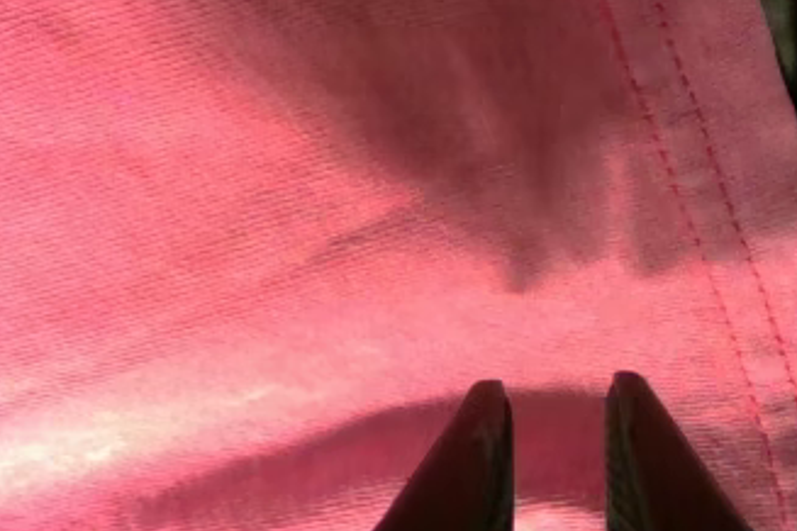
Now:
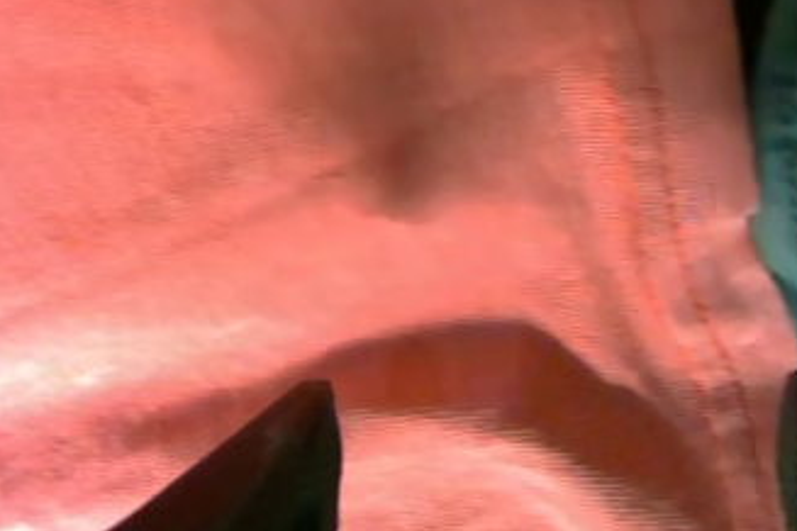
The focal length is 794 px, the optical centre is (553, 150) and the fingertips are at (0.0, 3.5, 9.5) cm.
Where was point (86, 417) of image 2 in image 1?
[100, 496]
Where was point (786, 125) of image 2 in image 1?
out of view
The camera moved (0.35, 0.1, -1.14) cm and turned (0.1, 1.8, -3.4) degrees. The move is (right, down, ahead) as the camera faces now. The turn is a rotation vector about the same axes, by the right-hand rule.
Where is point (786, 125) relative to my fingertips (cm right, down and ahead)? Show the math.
Same point in image 1: out of view, so can't triangulate
Depth by eye ≈ 10.8 cm
Right of the camera = (x − centre x) × depth / focal length = (786 − 553) × 10.8 / 794 = 3.2 cm
Down from the camera = (y − centre y) × depth / focal length = (125 − 150) × 10.8 / 794 = -0.3 cm
From the fingertips = (right, down, depth) − fingertips = (3.2, -0.3, 10.8) − (0.0, 3.5, 9.5) = (3.2, -3.8, 1.3) cm
Is that point where the fingertips would close? no
